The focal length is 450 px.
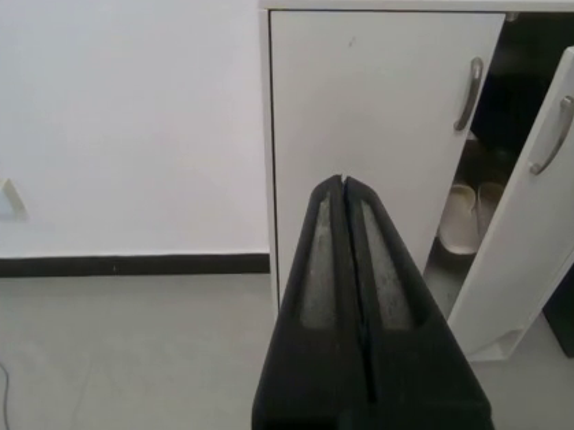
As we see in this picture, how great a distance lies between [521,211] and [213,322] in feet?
2.744

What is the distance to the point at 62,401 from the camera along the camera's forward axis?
106.6cm

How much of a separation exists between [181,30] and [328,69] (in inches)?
16.17

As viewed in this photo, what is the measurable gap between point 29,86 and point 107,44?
0.631 feet

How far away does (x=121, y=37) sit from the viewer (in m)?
0.834

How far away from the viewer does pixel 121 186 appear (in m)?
1.086

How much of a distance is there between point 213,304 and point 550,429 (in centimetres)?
87.9

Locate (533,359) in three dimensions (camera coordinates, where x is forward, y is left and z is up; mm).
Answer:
(1135, -638, -374)

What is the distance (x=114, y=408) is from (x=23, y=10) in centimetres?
84.4

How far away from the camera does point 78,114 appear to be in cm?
94.6

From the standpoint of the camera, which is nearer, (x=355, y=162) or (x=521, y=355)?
(x=355, y=162)

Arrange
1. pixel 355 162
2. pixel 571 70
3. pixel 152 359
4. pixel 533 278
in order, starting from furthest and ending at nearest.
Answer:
pixel 152 359 → pixel 533 278 → pixel 355 162 → pixel 571 70

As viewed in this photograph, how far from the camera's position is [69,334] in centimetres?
118.2

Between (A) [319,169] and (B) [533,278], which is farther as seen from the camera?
(B) [533,278]

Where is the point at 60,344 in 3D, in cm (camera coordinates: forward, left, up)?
(116.5, 57.0, -32.8)

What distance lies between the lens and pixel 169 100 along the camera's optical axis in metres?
0.924

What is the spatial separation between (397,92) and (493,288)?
41.0 cm

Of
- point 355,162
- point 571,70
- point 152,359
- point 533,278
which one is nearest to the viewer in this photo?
point 571,70

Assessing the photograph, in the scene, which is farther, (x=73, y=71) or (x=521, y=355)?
(x=521, y=355)

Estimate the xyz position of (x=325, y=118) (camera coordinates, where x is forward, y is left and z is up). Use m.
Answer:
(0.582, -0.050, 0.125)

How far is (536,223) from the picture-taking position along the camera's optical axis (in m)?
0.668

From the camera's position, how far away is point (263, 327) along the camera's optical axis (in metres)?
1.192

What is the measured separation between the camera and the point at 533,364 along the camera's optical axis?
112.4cm
